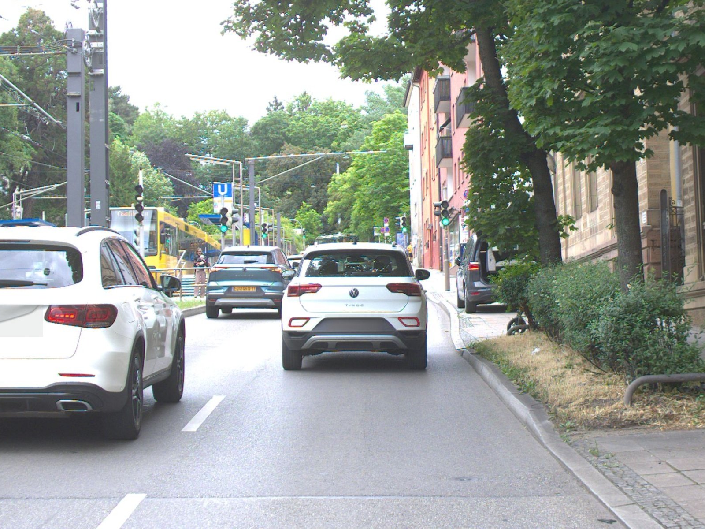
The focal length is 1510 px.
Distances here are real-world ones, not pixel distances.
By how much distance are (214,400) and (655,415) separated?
4.77 meters

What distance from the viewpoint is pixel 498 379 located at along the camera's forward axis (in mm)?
16955

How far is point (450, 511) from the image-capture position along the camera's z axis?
880 centimetres

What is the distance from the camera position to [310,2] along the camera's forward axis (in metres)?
17.6

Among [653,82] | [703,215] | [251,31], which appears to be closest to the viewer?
[653,82]

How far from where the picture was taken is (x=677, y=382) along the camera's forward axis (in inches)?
461

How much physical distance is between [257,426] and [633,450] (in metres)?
3.35

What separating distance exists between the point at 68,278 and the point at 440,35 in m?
13.4

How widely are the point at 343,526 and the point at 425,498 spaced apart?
40.5 inches

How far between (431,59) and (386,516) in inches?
551

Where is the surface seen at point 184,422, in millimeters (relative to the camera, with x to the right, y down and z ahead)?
(-1442, 1347, 12968)

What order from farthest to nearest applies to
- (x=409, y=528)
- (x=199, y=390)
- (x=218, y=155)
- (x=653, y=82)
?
1. (x=218, y=155)
2. (x=199, y=390)
3. (x=653, y=82)
4. (x=409, y=528)

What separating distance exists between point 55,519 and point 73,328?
2006 mm

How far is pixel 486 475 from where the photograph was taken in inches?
398

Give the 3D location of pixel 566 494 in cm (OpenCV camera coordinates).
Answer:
(133, 142, 938)

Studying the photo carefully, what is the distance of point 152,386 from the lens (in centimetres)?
1227

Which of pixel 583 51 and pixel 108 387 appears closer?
pixel 108 387

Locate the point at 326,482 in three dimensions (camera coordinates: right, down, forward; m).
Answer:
(-0.17, 1.41, 9.82)

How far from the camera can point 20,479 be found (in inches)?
390

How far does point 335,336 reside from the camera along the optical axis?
17216 mm

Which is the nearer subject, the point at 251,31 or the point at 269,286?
the point at 251,31

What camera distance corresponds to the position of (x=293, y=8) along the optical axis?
55.9ft

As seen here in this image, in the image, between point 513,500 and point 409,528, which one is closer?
point 409,528
